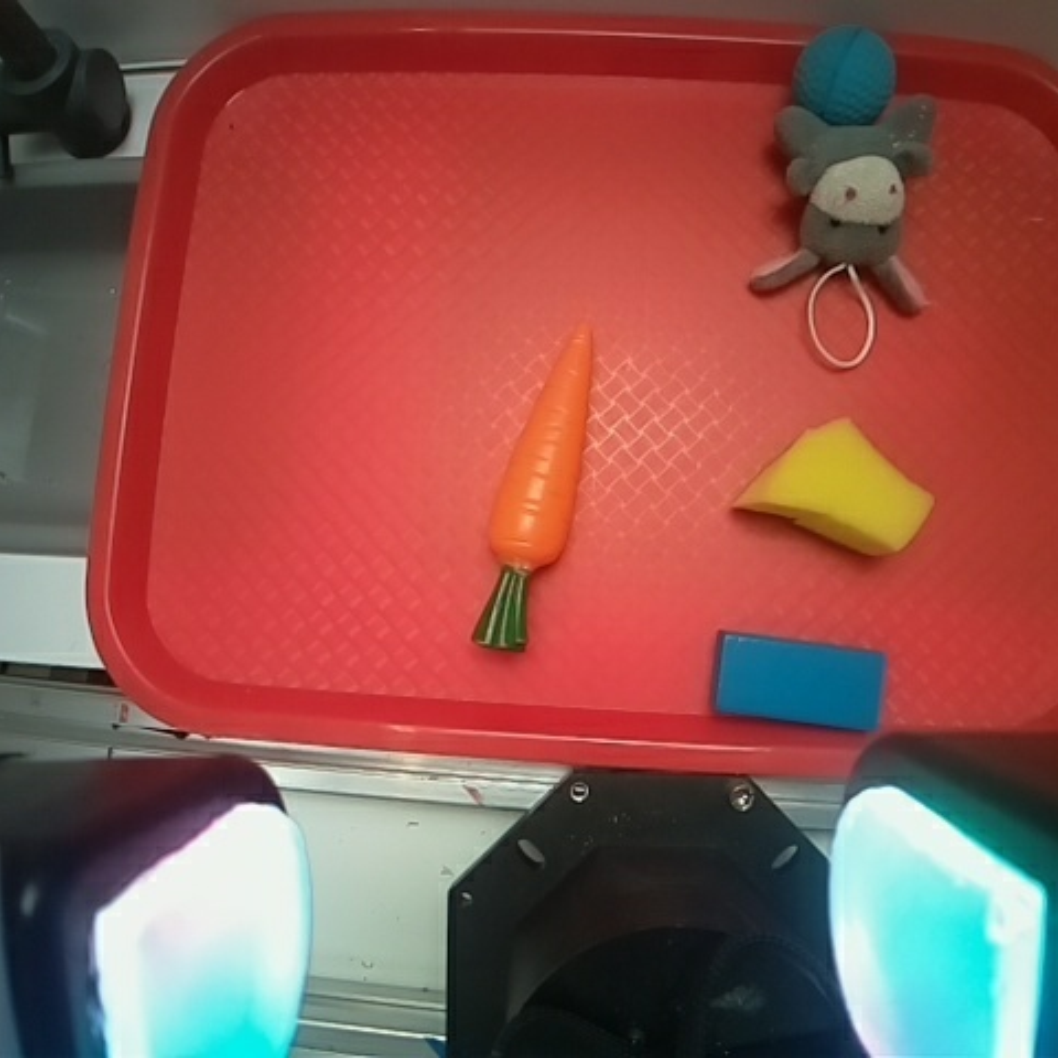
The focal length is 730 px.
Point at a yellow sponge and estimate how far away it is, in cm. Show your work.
Position in the image: (832, 483)
Edges: (784, 454), (891, 553)
Apparent span = √((891 − 784)² + (553 − 454)²) = 146 px
Actual span ≈ 5.6 cm
Distance = focal length × actual span ÷ apparent span = 730 × 5.6 ÷ 146 = 28.0 cm
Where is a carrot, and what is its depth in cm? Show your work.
Position in the image: (532, 508)
Edges: (498, 650), (578, 329)
Apparent span = √((578 − 498)² + (650 − 329)²) = 331 px
Actual span ≈ 13.7 cm
Distance = focal length × actual span ÷ apparent span = 730 × 13.7 ÷ 331 = 30.2 cm
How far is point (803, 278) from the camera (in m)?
0.312
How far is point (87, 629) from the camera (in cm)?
31.9
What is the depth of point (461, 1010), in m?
0.276
